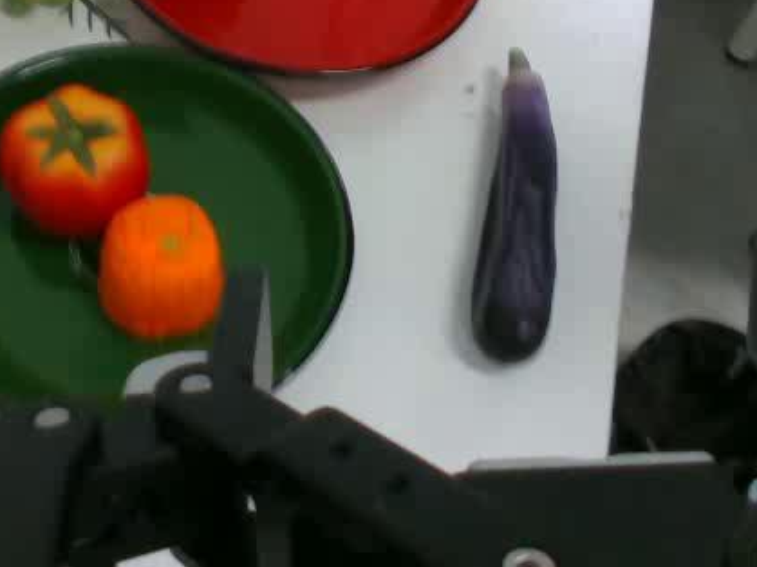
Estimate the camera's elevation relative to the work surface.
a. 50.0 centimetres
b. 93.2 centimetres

a

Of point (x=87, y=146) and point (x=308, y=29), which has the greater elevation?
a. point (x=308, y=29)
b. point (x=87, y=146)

b

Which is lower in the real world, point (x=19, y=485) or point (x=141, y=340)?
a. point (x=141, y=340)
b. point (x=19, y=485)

a

